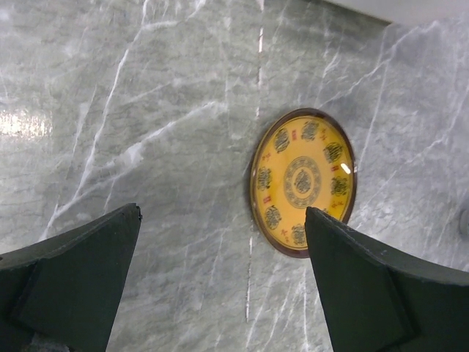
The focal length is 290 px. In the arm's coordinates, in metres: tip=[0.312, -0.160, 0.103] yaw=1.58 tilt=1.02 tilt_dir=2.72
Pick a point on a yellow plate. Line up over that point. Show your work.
Yellow plate: at (303, 165)
Where the gripper would land: (161, 200)
Gap right in the image: about 0.151 m
Gap up in the image: about 0.033 m
Image right, in the arm's axes = (cos(yaw), sin(yaw)) = (cos(1.58), sin(1.58)) = (-0.009, 1.000)
Image up, in the arm's axes = (-sin(yaw), cos(yaw)) = (-1.000, -0.009)
Move = gap right * image right + gap up * image up = 0.151 * (-0.009, 1.000) + 0.033 * (-1.000, -0.009) = (-0.034, 0.151) m
Goal = tip + move = (0.312, -0.160) + (-0.034, 0.151) = (0.278, -0.009) m
Length of the move = sqrt((-0.034)^2 + 0.151^2) = 0.155 m
Lined up already (within 0.02 m)? 0.155 >= 0.02, so no
